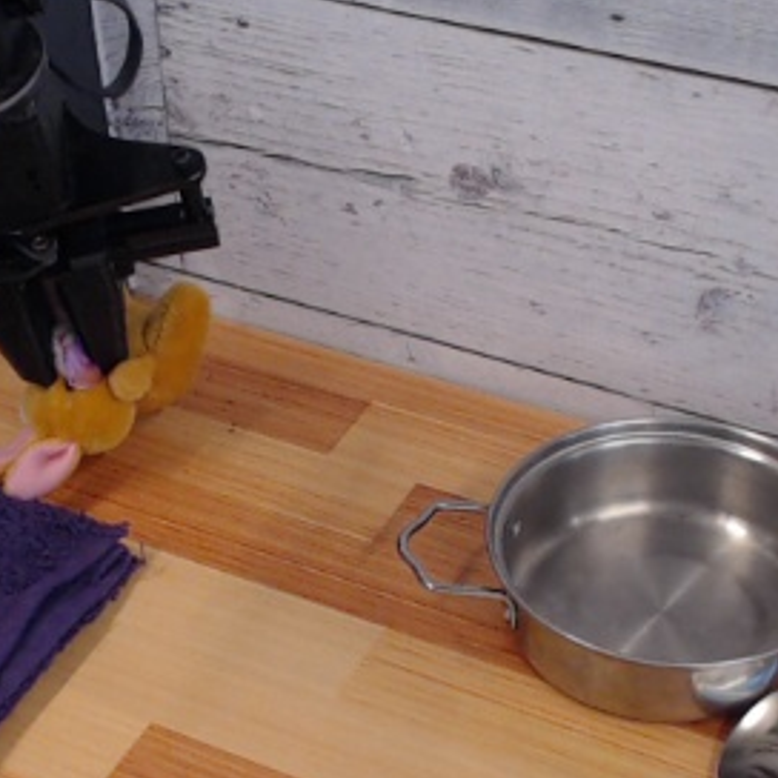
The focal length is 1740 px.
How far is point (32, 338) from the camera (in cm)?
50.2
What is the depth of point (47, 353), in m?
0.52
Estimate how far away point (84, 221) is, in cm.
47.8
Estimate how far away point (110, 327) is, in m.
0.50
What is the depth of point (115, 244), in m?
0.48
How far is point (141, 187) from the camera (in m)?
0.47
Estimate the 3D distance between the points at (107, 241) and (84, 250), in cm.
0.7
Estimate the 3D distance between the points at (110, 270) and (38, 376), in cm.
5.1
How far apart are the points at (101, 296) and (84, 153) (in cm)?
3.9
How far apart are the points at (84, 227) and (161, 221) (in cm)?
2.2
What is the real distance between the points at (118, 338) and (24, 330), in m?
0.03
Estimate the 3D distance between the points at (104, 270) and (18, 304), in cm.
2.8
